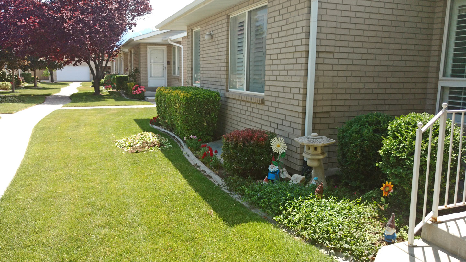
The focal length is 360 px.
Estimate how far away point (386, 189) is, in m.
3.963
